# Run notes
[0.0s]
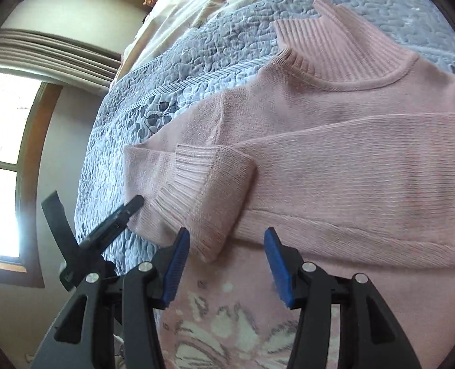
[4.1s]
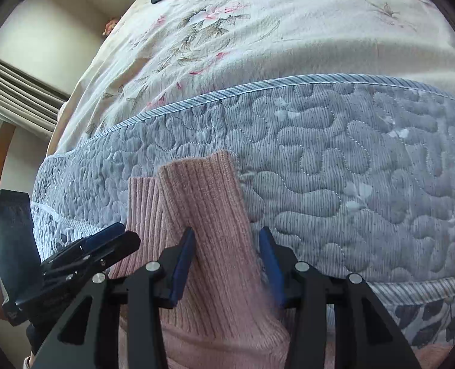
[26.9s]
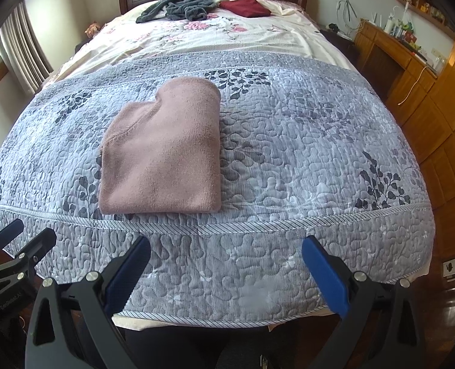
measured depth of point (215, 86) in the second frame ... 16.6 cm
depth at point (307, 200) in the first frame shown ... 14.6 cm
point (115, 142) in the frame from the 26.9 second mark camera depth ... 29.2 cm
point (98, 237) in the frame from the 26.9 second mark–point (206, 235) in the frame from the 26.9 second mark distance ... 21.3 cm
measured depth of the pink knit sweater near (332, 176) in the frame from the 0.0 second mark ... 13.6 cm
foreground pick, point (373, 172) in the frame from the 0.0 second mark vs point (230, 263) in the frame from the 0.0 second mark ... point (373, 172) in the frame from the 0.0 second mark
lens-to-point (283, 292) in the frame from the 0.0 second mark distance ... 7.1 cm
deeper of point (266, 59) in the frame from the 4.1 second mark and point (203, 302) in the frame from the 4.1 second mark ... point (266, 59) in the frame from the 4.1 second mark
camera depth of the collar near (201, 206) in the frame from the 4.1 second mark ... 13.3 cm
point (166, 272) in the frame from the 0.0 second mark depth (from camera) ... 7.6 cm
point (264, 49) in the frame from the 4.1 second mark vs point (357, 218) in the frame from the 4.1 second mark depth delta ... 4.7 cm
